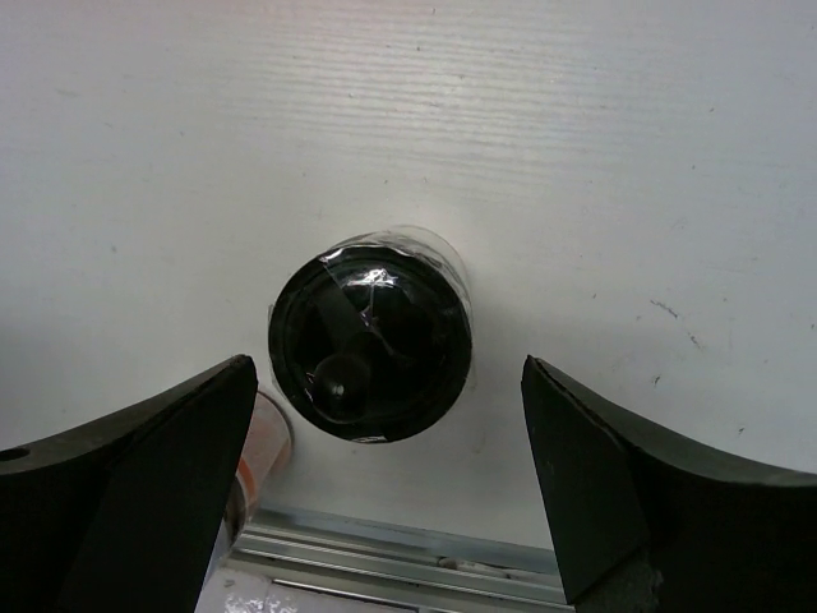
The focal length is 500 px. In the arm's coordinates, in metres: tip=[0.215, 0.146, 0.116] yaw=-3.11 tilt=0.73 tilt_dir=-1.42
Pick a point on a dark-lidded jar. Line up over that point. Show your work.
Dark-lidded jar: at (370, 351)
Going straight down, the gripper lands at: (387, 369)
Offset right in the picture ≈ -0.004 m
Offset up in the picture ≈ 0.007 m
Picture right, in the arm's axes = (cos(yaw), sin(yaw)) = (cos(-3.11), sin(-3.11)) = (-1.000, -0.032)
Picture up, in the arm's axes = (-sin(yaw), cos(yaw)) = (0.032, -1.000)
Move = offset right * picture right + offset up * picture up = -0.004 * (-1.000, -0.032) + 0.007 * (0.032, -1.000) = (0.004, -0.007) m
New position = tip + move = (0.215, 0.146) + (0.004, -0.007) = (0.219, 0.139) m
Distance to move = sqrt(0.004^2 + (-0.007)^2) = 0.008 m
Already lined up (within 0.02 m)? 0.008 < 0.02, so yes
